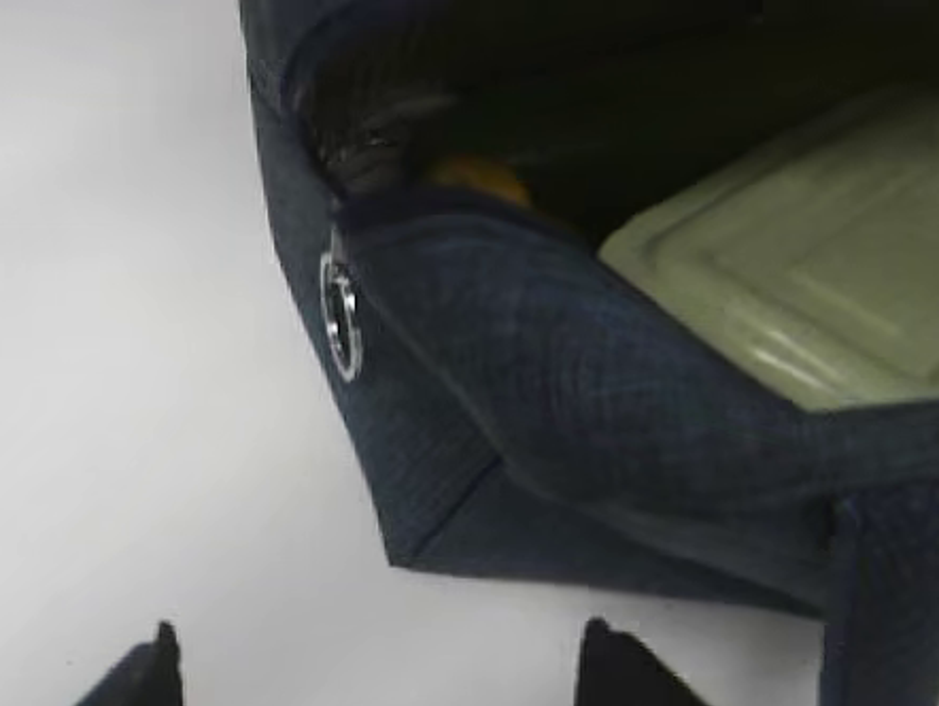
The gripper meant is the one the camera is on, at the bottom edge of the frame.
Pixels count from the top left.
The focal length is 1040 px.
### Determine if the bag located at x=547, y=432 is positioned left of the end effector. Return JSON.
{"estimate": false}

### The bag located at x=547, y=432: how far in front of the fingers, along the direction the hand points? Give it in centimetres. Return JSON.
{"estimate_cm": 3.3}

